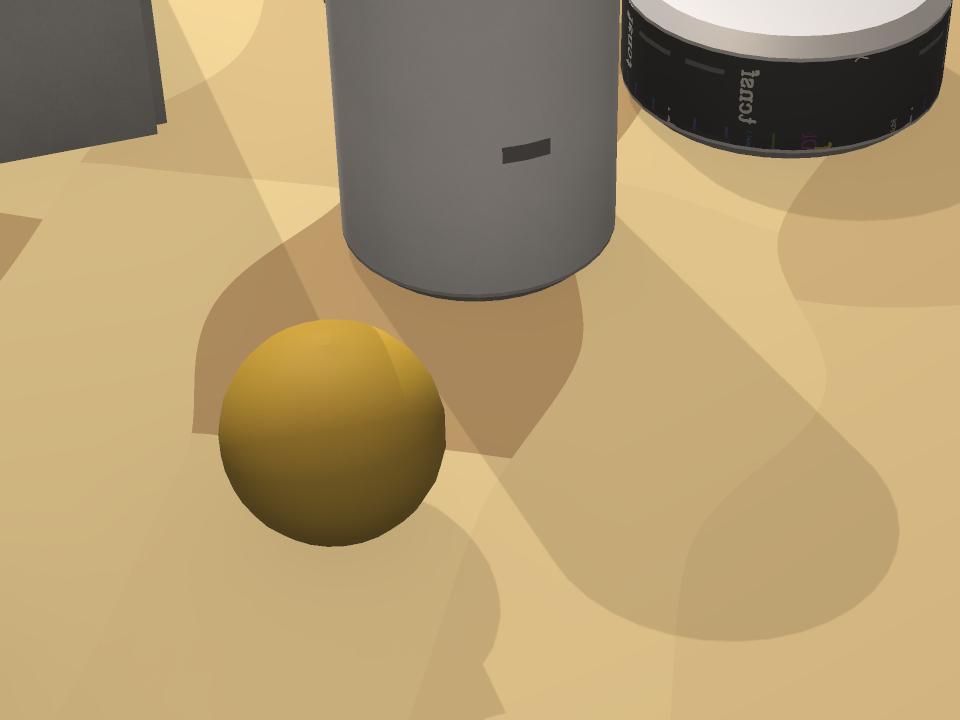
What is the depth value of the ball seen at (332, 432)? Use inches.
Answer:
15.3
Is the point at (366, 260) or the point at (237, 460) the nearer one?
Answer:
point at (237, 460)
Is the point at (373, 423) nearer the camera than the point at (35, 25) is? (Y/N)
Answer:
Y
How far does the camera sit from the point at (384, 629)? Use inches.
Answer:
15.7
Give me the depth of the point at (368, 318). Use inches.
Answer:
18.8
